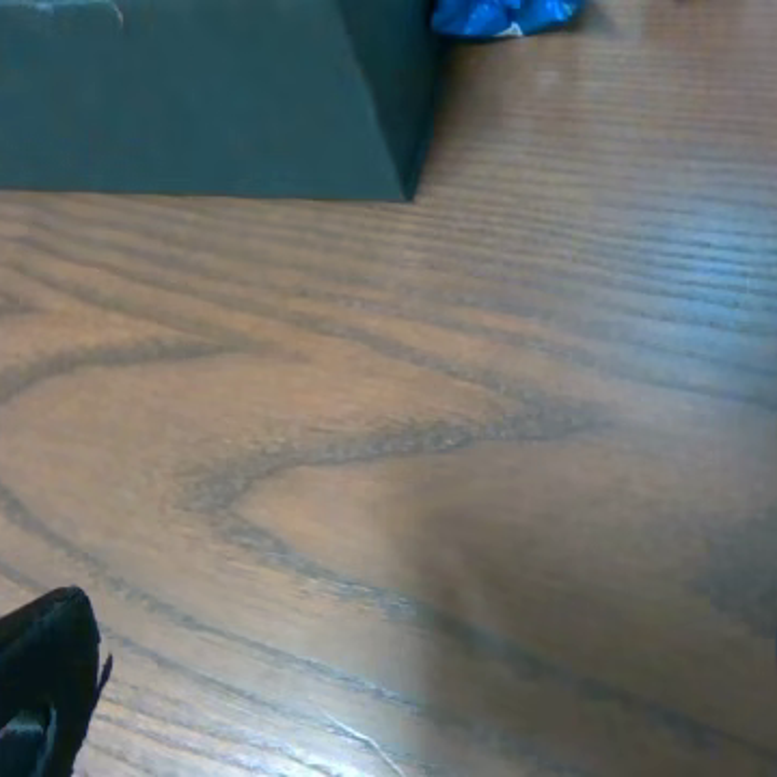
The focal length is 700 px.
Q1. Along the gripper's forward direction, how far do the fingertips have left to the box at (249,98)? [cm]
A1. 13.8 cm

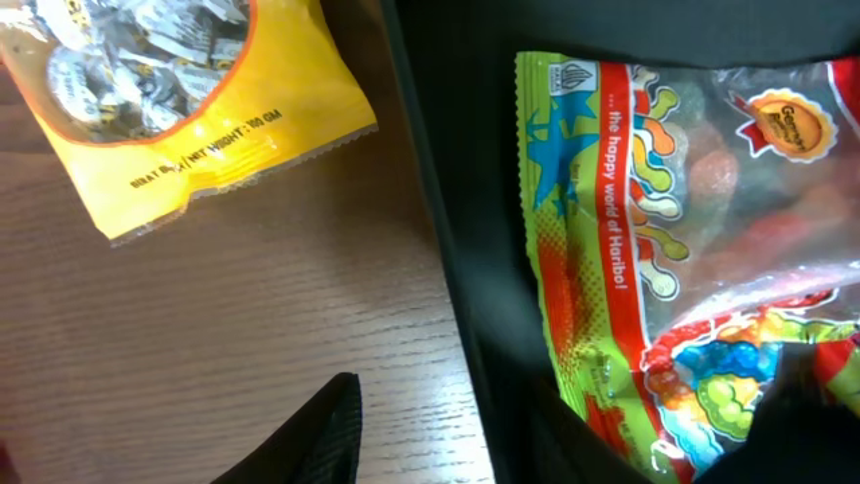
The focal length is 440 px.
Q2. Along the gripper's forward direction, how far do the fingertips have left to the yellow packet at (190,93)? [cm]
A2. 5.3 cm

